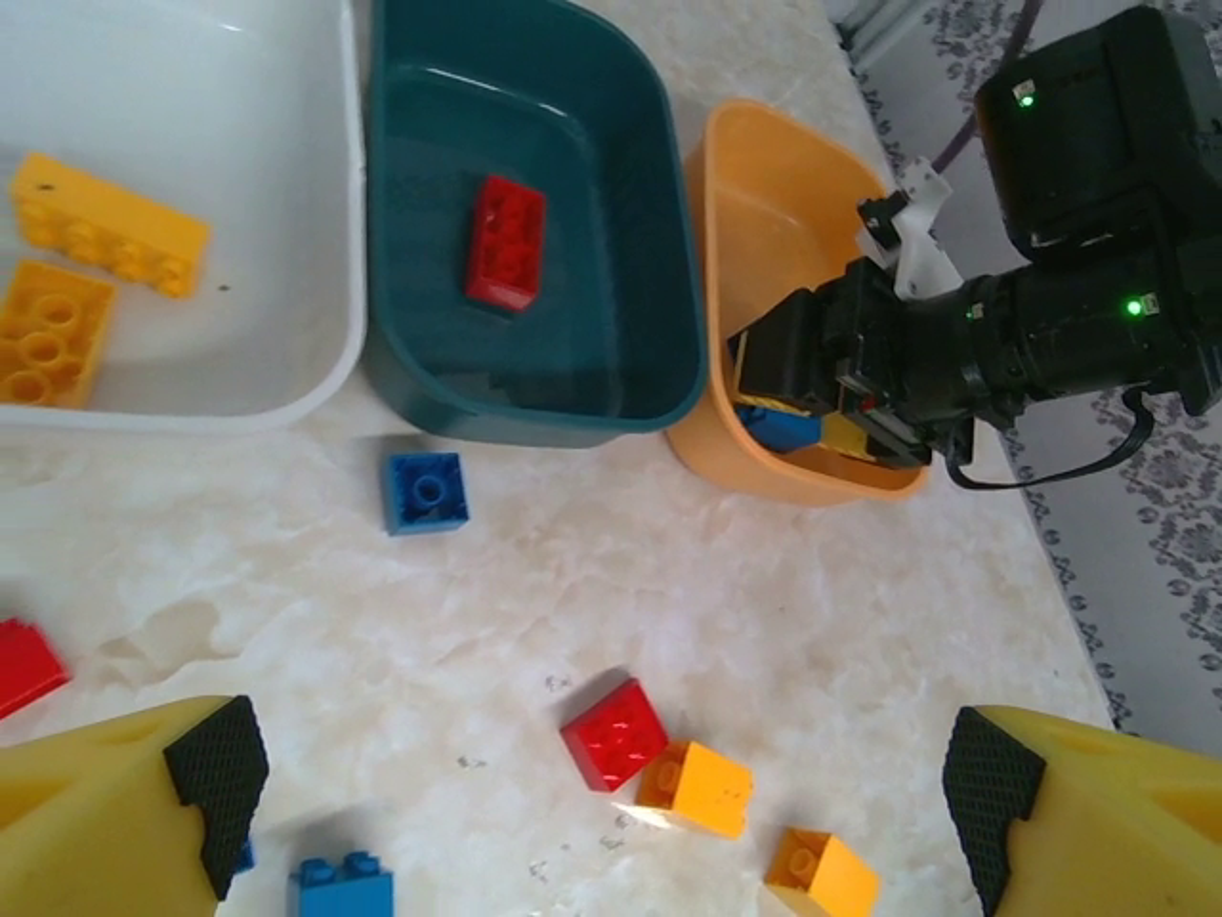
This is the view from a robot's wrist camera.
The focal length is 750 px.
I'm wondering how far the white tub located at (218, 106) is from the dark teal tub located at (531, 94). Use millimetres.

175 millimetres

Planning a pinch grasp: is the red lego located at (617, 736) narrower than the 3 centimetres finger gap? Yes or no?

No

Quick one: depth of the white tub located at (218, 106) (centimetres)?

35.1 centimetres

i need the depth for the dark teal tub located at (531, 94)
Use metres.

0.444 metres

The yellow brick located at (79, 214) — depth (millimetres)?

277 millimetres

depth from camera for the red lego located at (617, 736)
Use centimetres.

33.9 centimetres

